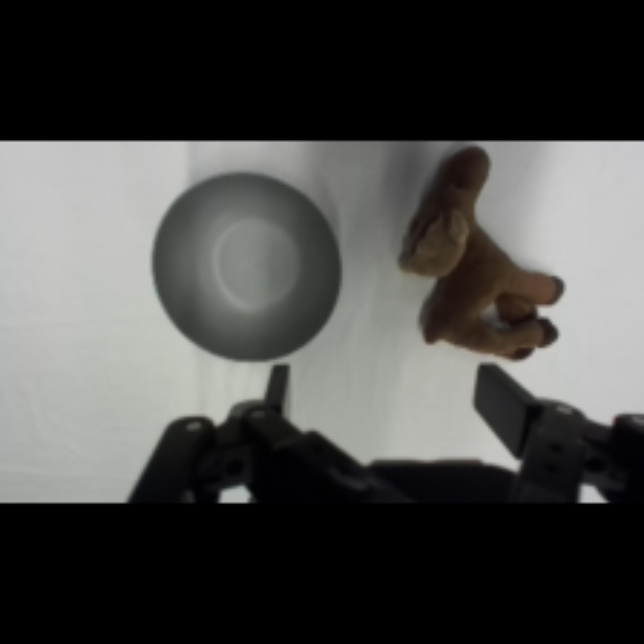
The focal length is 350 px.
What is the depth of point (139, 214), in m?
0.36
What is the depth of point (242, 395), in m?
0.43
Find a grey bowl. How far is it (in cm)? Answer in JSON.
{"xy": [245, 265], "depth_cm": 37.6}
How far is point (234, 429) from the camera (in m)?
0.10
